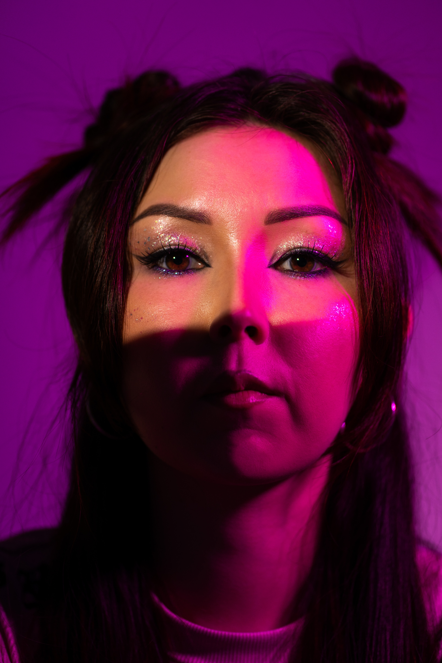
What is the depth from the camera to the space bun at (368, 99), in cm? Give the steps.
Edges: (338, 63), (391, 148)
True span parallel to the image plane ≈ 5.5 cm
Apparent span = √((391 - 338)² + (148 - 63)²) = 100 px
Focal length ≈ 1560 px
Depth = focal length × true span / apparent span = 1560 × 5.5 / 100 = 85.8 cm
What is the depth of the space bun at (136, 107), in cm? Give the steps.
Edges: (83, 145), (177, 80)
True span parallel to the image plane ≈ 6.3 cm
Apparent span = √((177 - 83)² + (145 - 80)²) = 114 px
Depth = focal length × true span / apparent span = 1560 × 6.3 / 114 = 86.2 cm
